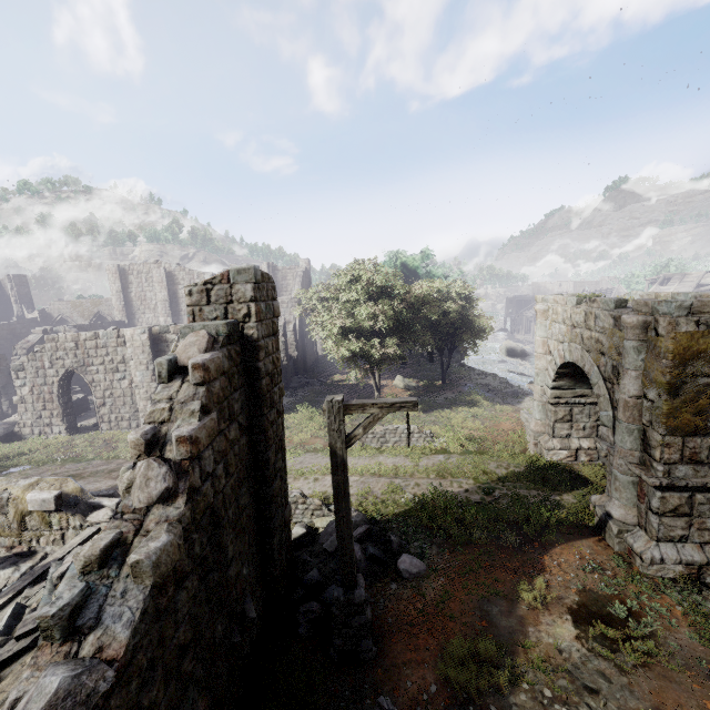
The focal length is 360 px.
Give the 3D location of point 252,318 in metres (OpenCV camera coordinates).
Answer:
(-1.89, -0.66, 6.52)

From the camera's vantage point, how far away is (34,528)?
7910 mm

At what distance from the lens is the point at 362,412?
5891mm

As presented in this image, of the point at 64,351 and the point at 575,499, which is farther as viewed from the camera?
the point at 64,351

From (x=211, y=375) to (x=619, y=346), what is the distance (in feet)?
30.8

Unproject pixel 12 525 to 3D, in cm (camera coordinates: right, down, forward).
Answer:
(-764, 380, 793)

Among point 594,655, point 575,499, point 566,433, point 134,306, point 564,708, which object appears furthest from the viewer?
point 134,306

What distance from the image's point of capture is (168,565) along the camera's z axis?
3.79 metres

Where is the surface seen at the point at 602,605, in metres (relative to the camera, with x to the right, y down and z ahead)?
(4.91, 4.95, 7.03)

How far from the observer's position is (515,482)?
11805 mm

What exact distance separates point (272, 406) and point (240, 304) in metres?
2.15

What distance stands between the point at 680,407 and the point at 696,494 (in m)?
2.01

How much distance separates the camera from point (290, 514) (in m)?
8.33

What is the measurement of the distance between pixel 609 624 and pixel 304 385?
82.0 ft

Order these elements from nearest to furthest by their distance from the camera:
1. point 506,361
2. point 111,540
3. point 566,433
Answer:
1. point 111,540
2. point 566,433
3. point 506,361

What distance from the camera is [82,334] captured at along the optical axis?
1953 centimetres

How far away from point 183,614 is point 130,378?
19089mm

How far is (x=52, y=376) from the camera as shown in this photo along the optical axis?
19953mm

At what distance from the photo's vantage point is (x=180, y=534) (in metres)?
4.03

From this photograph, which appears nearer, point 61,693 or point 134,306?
point 61,693

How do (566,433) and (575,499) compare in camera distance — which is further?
(566,433)

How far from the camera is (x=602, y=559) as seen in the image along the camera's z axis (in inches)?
325

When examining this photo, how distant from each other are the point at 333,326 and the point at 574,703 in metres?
15.7
